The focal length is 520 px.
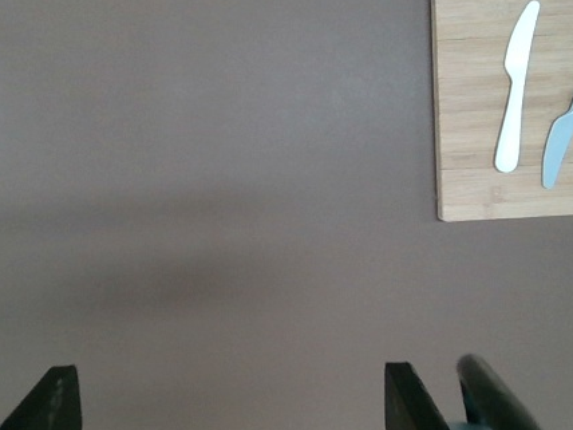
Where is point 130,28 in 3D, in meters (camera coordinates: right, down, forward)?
(-0.164, -0.195, 0.525)

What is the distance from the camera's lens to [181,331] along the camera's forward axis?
574 millimetres

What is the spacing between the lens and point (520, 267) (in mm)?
568

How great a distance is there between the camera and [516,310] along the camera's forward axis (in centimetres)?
57.5

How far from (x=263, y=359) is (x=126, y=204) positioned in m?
0.226

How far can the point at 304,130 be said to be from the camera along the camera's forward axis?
0.544m

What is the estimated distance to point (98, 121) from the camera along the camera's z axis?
1.769ft

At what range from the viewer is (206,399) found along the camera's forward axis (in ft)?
1.921

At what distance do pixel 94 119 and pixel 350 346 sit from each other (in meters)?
0.369

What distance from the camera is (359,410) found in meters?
0.589

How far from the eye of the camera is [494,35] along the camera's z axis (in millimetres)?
516

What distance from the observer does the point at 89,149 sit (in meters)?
0.543

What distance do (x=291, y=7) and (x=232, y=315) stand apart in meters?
0.334

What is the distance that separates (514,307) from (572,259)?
79mm

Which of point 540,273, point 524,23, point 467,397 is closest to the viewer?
point 467,397

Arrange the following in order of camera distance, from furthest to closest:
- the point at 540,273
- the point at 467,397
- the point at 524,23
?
1. the point at 540,273
2. the point at 524,23
3. the point at 467,397

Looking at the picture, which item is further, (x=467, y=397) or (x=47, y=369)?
(x=47, y=369)

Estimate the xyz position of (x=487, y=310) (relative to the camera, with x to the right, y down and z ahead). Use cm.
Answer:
(21.7, 10.2, 57.4)

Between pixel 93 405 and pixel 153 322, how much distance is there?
0.120 m

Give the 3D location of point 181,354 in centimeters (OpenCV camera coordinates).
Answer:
(-11.7, 15.3, 57.8)

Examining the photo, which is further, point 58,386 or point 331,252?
point 331,252

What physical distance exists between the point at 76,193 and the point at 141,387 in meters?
0.227

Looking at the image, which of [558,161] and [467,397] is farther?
[558,161]
